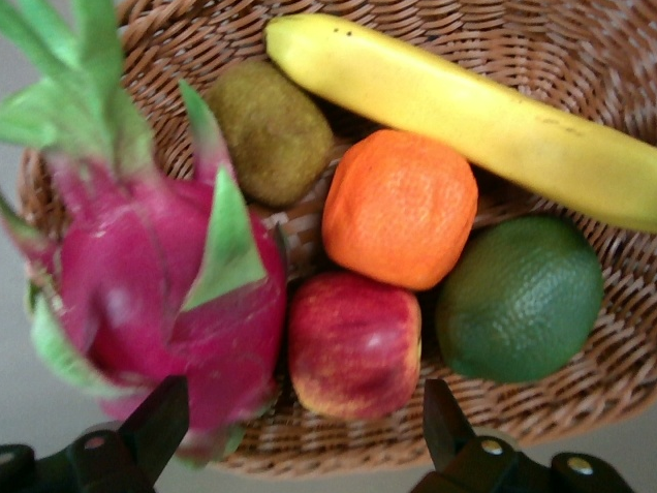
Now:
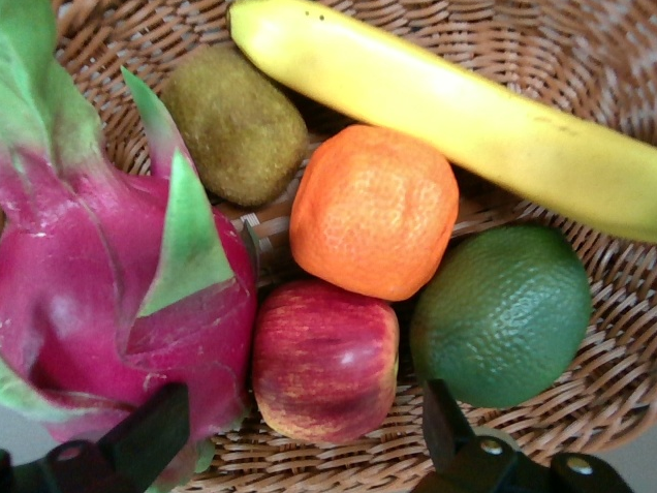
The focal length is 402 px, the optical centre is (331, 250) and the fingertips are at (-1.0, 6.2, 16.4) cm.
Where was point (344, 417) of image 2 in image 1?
[373, 393]
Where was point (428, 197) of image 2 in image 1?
[452, 195]
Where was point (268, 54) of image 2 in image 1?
[301, 67]
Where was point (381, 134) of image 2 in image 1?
[409, 139]
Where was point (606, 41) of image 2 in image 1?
[610, 45]
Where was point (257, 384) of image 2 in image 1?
[293, 366]
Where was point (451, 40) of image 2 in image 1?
[465, 48]
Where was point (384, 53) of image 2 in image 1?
[405, 64]
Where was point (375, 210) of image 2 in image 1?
[406, 207]
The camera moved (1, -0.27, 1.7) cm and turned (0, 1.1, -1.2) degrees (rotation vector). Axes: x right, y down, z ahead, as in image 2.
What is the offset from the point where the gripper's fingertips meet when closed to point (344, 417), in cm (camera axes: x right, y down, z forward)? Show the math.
In image 1: (373, 393)
Lens distortion: small
With the camera's turn undone = (373, 393) rotated by (0, -1.1, 1.2) degrees = (362, 394)
Parallax in y = 394 − 417 = -23 px
Pixels from centre = 394 − 250 = 144 px
Depth = (focal length × move down − pixels from centre × move ahead) / parallax = (402 × (-0.27) − 144 × 1.7) / (-23) = (-108.54 − 244.8) / (-23) = -353.34 / (-23) = 15.4 cm
Right of the camera = (x − centre x) × depth / focal length = (344 − 331) × 15.4 / 402 = 0.5 cm
Down from the camera = (y − centre y) × depth / focal length = (417 − 250) × 15.4 / 402 = 6.4 cm
Offset = (right, down, depth) − fingertips = (0.5, 6.4, 15.4) − (-1.0, 6.2, 16.4) = (1.5, 0.2, -1.0) cm
Between the fingers? yes
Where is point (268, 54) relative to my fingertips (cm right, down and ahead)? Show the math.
In image 1: (301, 67)
Lens distortion: small
With the camera's turn undone = (301, 67) rotated by (0, -1.1, 1.2) degrees = (297, 66)
Parallax in x = 297 − 268 = 29 px
Pixels from centre = 297 − 331 = -34 px
Depth = (focal length × move right − pixels from centre × move ahead) / parallax = (402 × 1 − (-34) × 1.7) / 29 = (402 − (-57.8)) / 29 = 459.8 / 29 = 15.9 cm
Right of the camera = (x − centre x) × depth / focal length = (268 − 331) × 15.9 / 402 = -2.5 cm
Down from the camera = (y − centre y) × depth / focal length = (54 − 250) × 15.9 / 402 = -7.8 cm
Offset = (right, down, depth) − fingertips = (-2.5, -7.8, 15.9) − (-1.0, 6.2, 16.4) = (-1.5, -14.0, -0.5) cm
Between the fingers? no
